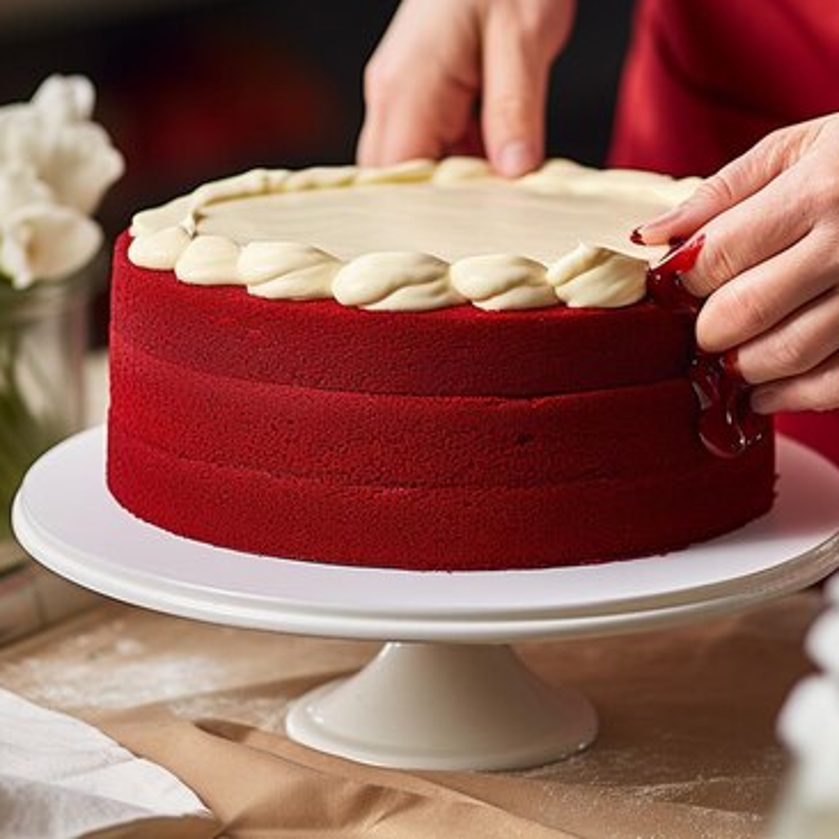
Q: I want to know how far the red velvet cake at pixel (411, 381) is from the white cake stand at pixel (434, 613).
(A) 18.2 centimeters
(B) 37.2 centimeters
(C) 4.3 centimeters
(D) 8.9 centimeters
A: D
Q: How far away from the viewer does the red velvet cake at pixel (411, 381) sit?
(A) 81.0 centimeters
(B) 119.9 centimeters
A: B
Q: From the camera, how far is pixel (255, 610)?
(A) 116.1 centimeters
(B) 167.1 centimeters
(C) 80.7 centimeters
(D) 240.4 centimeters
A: A
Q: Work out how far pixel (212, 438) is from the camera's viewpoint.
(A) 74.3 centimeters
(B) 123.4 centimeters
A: B
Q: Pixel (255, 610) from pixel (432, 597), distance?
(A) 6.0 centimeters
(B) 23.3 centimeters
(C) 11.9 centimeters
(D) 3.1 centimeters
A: A
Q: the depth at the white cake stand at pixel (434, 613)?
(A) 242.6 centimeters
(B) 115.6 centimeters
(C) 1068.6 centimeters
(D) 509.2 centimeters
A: B
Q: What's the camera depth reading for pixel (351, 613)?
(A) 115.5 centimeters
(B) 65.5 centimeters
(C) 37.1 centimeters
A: A
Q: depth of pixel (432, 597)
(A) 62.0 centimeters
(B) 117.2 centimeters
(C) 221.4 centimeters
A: B
